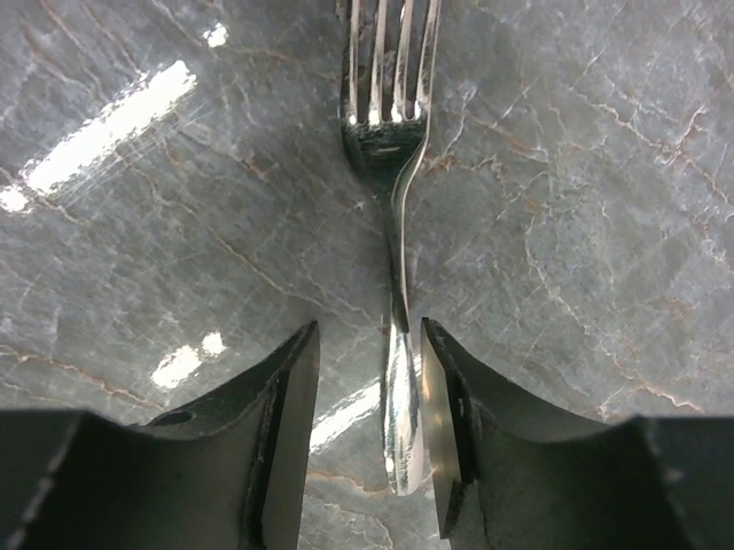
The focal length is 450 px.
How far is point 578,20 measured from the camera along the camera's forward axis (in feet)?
0.43

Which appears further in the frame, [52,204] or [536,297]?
[536,297]

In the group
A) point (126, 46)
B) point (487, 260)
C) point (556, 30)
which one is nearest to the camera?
point (126, 46)

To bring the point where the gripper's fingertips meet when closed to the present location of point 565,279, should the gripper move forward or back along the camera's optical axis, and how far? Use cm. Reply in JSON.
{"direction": "forward", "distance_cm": 2.0}

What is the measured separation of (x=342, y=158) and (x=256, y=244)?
0.119 feet

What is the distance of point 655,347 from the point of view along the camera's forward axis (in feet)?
0.64

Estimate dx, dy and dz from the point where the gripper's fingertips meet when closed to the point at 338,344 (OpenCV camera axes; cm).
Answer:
(-1.0, 0.5, 0.7)

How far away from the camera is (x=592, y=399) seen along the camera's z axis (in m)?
0.20

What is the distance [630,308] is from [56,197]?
0.667 ft

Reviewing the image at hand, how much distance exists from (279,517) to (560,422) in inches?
2.14

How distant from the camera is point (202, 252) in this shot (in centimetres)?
13.3

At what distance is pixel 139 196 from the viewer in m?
0.12

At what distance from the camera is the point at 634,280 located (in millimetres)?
177

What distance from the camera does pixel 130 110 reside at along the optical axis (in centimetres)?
11.4

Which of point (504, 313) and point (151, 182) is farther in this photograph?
point (504, 313)

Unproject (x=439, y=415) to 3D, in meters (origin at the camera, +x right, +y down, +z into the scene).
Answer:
(0.015, 0.031, 0.099)

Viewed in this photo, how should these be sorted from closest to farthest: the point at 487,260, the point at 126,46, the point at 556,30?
1. the point at 126,46
2. the point at 556,30
3. the point at 487,260

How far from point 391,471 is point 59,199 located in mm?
153

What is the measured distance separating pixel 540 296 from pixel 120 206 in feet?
0.47

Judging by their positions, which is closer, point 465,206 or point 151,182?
point 151,182

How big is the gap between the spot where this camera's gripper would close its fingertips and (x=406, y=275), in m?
0.02

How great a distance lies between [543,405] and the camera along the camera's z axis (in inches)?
3.22

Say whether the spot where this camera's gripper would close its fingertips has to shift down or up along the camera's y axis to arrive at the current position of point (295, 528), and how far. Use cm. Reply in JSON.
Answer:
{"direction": "down", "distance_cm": 3.9}

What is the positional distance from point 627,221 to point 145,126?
0.16 m

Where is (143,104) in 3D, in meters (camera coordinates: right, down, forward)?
(-0.059, -0.044, 0.114)

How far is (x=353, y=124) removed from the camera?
128 millimetres

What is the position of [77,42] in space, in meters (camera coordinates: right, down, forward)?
(-0.070, -0.056, 0.106)
